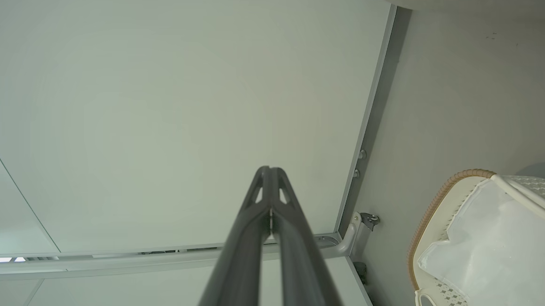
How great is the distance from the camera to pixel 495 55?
1.564 ft

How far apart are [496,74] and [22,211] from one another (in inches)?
56.74

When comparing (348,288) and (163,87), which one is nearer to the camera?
(163,87)

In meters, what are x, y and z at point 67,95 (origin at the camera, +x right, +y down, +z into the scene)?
(-0.575, -0.163, 0.620)

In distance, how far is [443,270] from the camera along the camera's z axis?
463 millimetres

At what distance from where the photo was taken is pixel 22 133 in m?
0.641

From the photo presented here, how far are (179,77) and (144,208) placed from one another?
0.513 m

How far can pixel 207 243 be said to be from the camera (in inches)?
38.80

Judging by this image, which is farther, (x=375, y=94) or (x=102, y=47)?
(x=375, y=94)

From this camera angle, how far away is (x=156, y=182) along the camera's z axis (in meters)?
0.799

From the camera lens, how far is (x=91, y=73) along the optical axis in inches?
23.89

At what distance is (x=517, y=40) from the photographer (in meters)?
0.433

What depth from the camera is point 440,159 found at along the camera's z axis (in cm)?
61.3

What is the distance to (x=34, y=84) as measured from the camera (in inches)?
23.26

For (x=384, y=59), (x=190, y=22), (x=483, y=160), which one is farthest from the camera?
(x=384, y=59)

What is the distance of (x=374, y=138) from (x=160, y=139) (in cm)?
78.2

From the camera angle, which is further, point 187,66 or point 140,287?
point 140,287

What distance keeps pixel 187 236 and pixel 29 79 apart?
2.381 ft

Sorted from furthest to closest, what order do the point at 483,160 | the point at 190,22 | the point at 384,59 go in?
the point at 384,59
the point at 190,22
the point at 483,160

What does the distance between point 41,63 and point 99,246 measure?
72.4cm

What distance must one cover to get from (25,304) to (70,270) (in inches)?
6.64

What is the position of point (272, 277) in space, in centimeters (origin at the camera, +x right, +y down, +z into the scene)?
(0.1, 46.4, 82.5)

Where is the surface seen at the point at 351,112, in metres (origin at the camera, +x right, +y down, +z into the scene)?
(0.271, -0.138, 0.807)
